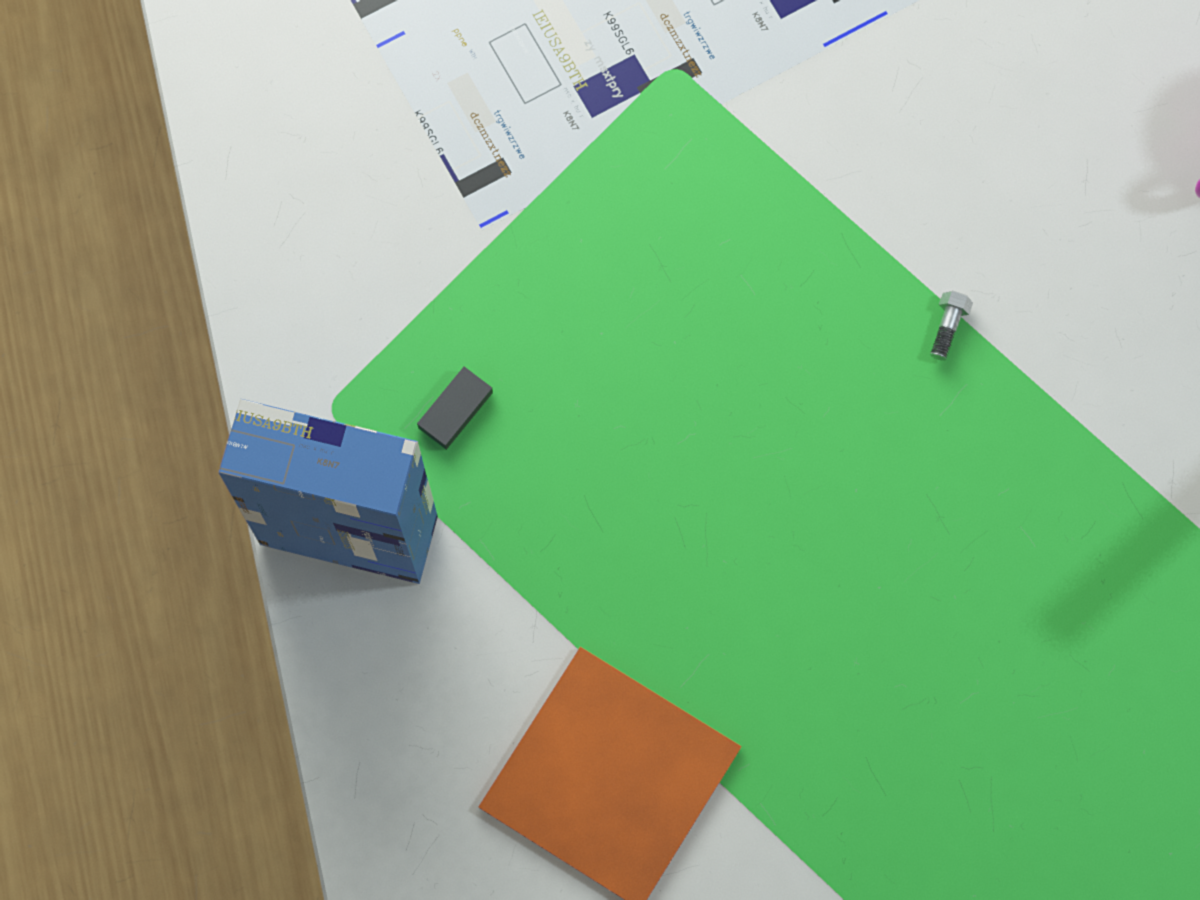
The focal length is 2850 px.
distance camera to the bolt at (949, 321) - 1.59 m.
the tile at (610, 777) range from camera - 1.54 m.
the point at (637, 60) vs the box at (330, 490) farther - The point at (637, 60).
the block at (455, 407) depth value - 1.58 m.
the point at (195, 222) depth (from camera) - 1.62 m.
the point at (858, 576) camera depth - 1.57 m.
depth of the point at (271, 727) - 2.32 m.
